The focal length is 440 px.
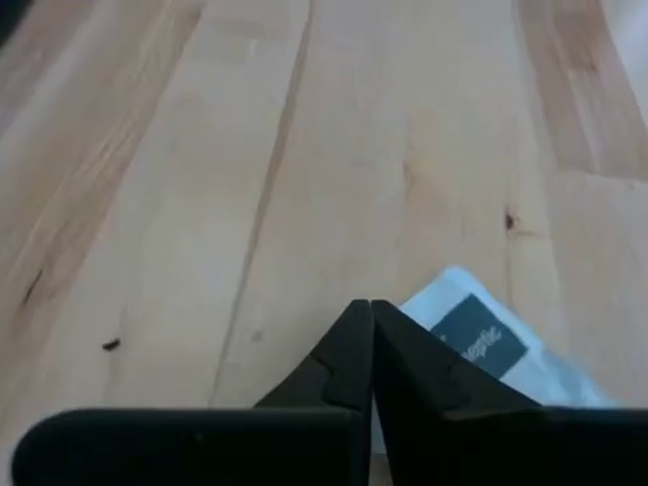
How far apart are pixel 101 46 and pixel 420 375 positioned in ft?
0.579

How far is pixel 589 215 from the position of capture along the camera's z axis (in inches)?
5.55

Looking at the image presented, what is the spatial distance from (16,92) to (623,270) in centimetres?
21.4

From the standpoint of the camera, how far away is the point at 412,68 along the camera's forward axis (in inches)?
6.83

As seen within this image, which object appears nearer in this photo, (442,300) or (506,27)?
(442,300)

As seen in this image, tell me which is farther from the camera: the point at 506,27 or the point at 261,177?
the point at 506,27

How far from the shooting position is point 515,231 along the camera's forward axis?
0.448 feet

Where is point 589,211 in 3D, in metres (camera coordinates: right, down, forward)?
(0.088, -0.010, 0.142)

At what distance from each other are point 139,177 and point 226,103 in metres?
0.042

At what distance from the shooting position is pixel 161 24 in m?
0.180

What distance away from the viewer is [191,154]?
0.148 meters

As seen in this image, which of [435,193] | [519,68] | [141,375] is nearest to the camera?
[141,375]

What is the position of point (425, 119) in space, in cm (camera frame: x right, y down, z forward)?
(3.7, -4.5, 16.0)

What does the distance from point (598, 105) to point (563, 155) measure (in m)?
0.034

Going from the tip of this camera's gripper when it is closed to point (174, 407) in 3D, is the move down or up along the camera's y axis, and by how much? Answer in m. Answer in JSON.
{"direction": "down", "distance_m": 0.021}

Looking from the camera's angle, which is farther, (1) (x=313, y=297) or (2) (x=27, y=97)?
(2) (x=27, y=97)

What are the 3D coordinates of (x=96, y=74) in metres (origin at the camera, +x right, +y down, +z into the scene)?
(-0.085, -0.063, 0.164)

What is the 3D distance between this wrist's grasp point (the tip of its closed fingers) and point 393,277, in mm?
21

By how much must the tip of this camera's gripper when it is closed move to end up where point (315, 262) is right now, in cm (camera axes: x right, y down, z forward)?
(-1.5, -1.4, 2.0)

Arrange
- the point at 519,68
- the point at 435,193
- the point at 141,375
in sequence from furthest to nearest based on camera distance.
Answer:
1. the point at 519,68
2. the point at 435,193
3. the point at 141,375

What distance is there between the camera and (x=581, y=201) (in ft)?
0.471

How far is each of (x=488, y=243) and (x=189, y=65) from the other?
0.420 ft

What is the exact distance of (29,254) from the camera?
127mm

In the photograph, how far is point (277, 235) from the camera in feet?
0.437

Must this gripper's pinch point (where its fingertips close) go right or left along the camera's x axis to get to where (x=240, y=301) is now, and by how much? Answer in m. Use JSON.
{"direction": "left", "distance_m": 0.035}

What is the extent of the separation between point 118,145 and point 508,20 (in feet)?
0.560

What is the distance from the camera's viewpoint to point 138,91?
0.161m
